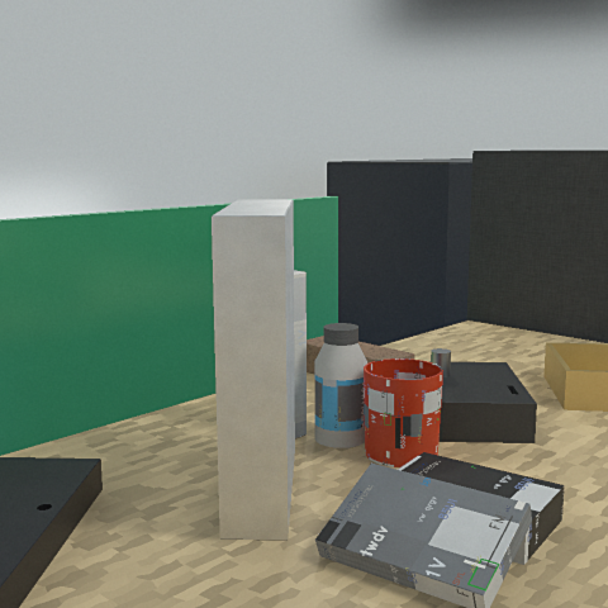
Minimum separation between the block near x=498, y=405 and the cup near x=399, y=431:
0.7 cm
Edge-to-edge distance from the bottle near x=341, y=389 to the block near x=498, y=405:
5.3 cm
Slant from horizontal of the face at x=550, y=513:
90°
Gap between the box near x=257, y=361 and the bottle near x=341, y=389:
2.8 cm
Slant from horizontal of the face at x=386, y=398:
89°
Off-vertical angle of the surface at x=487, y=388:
90°
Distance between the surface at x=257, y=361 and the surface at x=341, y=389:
18.8 cm
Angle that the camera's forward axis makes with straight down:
79°
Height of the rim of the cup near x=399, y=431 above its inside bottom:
7.2 cm
